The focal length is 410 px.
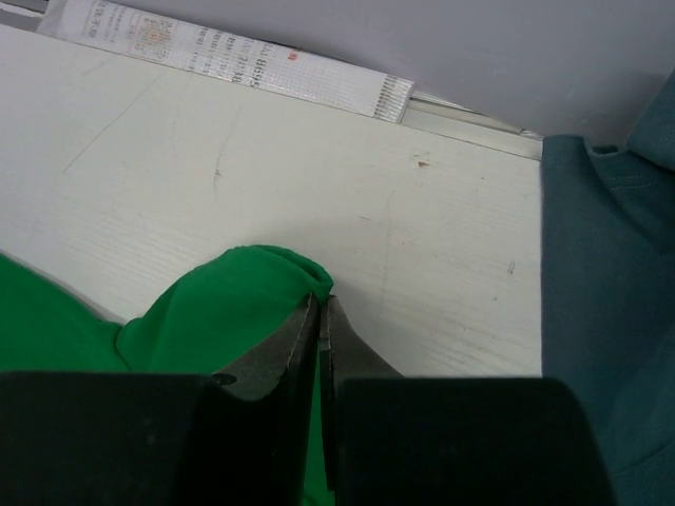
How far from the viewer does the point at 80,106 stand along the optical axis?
30.7 cm

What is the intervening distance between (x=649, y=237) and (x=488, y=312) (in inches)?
3.65

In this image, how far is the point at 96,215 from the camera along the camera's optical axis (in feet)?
0.94

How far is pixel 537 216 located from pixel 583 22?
0.10 meters

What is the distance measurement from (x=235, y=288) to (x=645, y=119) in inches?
8.11

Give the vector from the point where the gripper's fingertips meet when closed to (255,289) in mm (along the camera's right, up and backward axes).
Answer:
(-35, 1, -59)

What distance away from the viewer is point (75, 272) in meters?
0.28

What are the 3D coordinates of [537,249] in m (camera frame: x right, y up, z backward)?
(0.114, 0.006, -0.234)

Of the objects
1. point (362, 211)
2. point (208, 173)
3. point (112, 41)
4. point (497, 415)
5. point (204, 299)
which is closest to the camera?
point (497, 415)

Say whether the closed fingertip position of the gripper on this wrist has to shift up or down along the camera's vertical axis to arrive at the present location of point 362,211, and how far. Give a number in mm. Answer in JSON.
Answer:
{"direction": "up", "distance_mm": 46}

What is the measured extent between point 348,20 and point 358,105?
0.170ft

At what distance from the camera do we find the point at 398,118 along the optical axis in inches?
10.95

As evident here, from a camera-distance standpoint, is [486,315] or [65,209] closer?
[486,315]

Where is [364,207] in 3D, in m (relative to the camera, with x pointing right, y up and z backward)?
(0.016, 0.032, -0.255)

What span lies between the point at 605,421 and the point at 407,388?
0.21m

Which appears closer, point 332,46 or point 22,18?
point 332,46

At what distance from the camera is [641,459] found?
0.523ft

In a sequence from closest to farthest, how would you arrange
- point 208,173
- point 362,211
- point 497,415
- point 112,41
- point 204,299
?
point 497,415
point 204,299
point 362,211
point 208,173
point 112,41

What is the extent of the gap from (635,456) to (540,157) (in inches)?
6.53

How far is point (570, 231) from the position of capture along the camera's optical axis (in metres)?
0.23

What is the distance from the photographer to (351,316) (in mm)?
243

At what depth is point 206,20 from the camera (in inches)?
12.36

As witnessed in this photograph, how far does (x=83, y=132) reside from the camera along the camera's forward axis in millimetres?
302

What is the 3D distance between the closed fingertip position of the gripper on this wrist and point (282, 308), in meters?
0.06

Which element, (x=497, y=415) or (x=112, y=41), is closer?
(x=497, y=415)

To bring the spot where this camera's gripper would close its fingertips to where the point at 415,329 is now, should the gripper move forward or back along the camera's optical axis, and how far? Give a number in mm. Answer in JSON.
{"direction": "forward", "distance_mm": 86}

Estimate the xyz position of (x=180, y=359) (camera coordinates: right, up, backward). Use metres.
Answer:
(-0.087, -0.056, -0.228)
